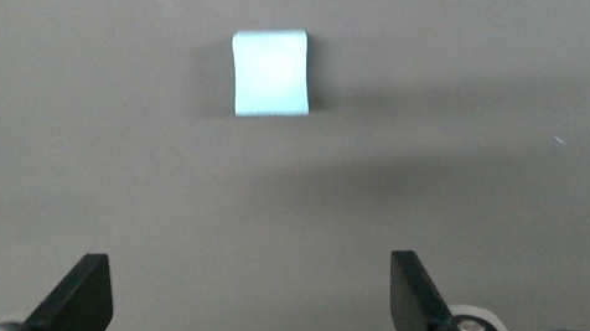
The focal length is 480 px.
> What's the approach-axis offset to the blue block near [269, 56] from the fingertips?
21.7 centimeters
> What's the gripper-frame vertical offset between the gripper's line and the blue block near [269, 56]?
Up: 7.9 centimeters
